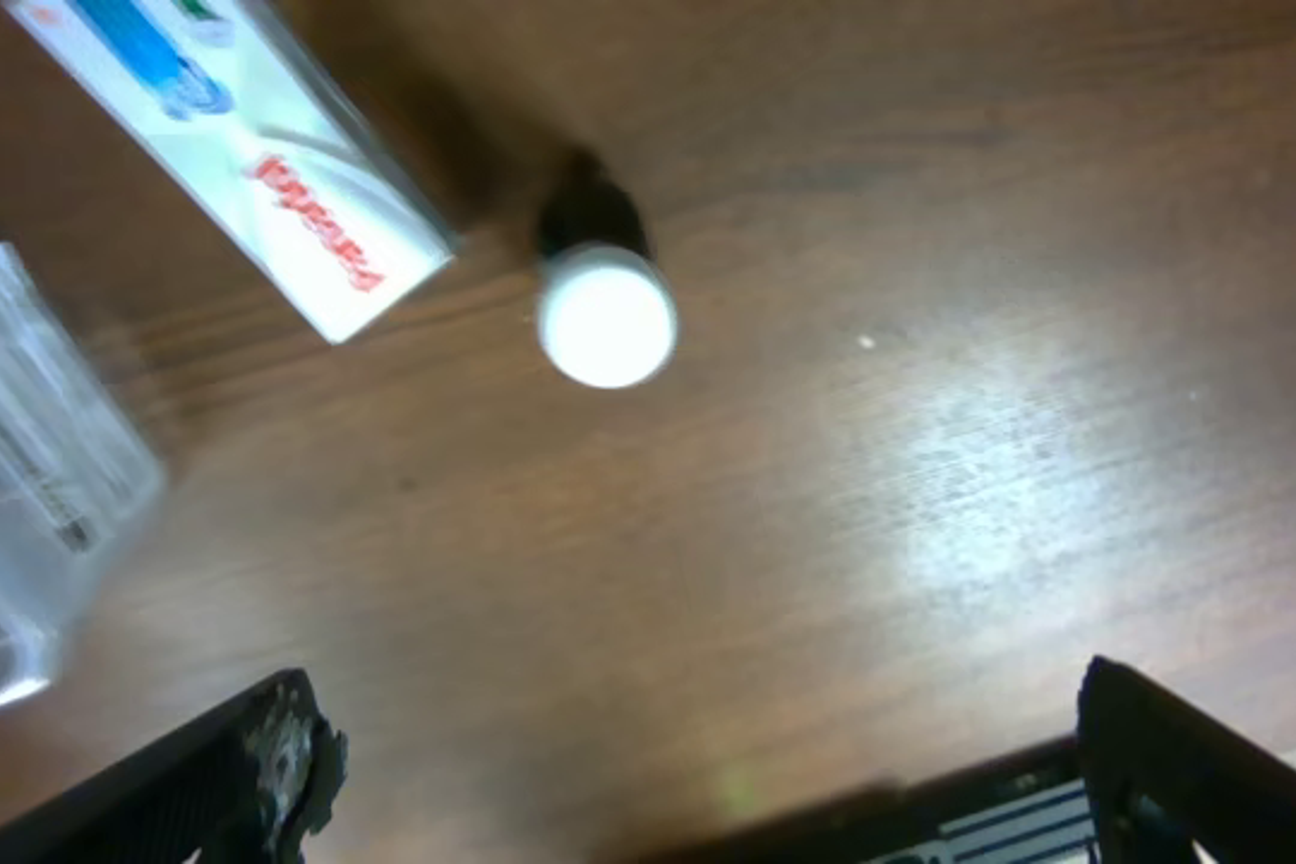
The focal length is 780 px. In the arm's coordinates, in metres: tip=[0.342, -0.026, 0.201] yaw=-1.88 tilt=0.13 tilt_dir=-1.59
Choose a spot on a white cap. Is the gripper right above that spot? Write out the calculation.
White cap: pixel (606, 308)
Spot straight below the gripper: (602, 309)
Gap right in the image ≈ -0.003 m
Gap up in the image ≈ 0.028 m
Image right, in the arm's axes = (cos(yaw), sin(yaw)) = (cos(-1.88), sin(-1.88)) = (-0.304, -0.953)
Image up, in the arm's axes = (-sin(yaw), cos(yaw)) = (0.953, -0.304)
Move = gap right × image right + gap up × image up = -0.003 × (-0.304, -0.953) + 0.028 × (0.953, -0.304) = (0.028, -0.006) m
Target = tip + move = (0.342, -0.026) + (0.028, -0.006) = (0.370, -0.032) m
Distance to move = √(0.028² + (-0.006)²) = 0.029 m
Lined up (within 0.02 m)? 0.029 ≥ 0.02, so no
